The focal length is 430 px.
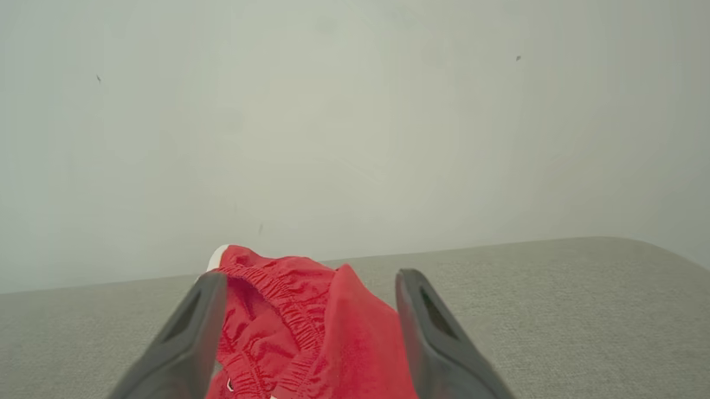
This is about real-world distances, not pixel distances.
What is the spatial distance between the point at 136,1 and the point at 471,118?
469mm

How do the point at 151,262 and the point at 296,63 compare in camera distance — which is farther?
the point at 151,262

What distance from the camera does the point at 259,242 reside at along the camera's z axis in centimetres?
65.2

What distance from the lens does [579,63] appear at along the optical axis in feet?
1.971

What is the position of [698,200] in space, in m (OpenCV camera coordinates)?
(0.497, 0.003, 0.638)

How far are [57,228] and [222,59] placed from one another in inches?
14.82

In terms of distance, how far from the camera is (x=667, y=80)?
603mm

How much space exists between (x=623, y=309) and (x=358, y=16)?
456 millimetres

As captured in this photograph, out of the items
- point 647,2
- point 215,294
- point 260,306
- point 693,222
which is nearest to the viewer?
point 215,294

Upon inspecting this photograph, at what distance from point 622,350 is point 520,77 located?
16.16 inches

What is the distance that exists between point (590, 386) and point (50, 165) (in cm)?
72.8

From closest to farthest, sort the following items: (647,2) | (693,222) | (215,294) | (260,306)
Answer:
(215,294), (260,306), (647,2), (693,222)

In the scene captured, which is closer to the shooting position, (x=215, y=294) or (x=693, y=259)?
(x=215, y=294)

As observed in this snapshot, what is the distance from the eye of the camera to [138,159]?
24.51 inches

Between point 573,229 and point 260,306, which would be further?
point 573,229

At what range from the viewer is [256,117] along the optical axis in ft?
2.009

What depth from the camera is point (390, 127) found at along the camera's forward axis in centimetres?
61.8

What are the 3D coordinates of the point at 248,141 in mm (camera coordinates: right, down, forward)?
(-150, -81, 620)

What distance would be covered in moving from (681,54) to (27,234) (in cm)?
97.8

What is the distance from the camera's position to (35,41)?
0.587m

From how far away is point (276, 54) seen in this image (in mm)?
596

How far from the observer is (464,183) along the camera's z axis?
635 millimetres

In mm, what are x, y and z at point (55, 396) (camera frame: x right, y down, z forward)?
(-223, 145, 280)
